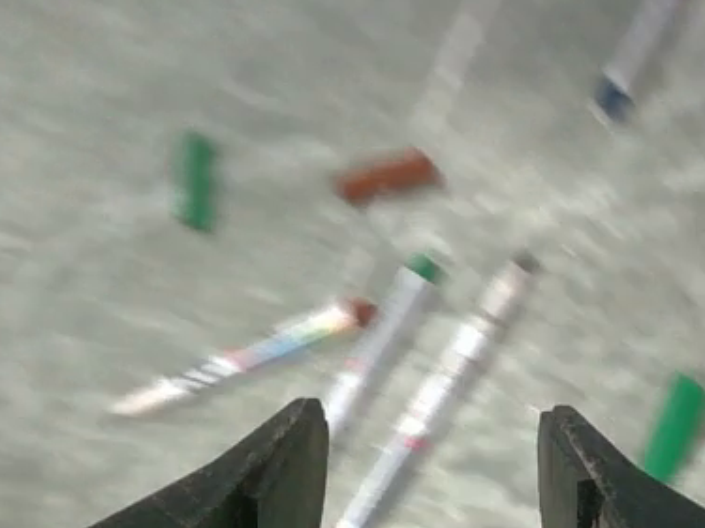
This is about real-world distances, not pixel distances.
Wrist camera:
the spot at (128, 521) → the spot at (636, 256) length: 0.24 m
the spot at (217, 282) camera range: 0.38 m
closest between the spot at (128, 521) and the spot at (608, 119): the spot at (128, 521)
the spot at (636, 256)-the spot at (8, 361) closer to camera: the spot at (636, 256)
the spot at (587, 322) camera depth: 0.30 m
measured depth of the spot at (608, 367): 0.29 m
the spot at (587, 322) ↔ the spot at (608, 119) distance: 0.08 m
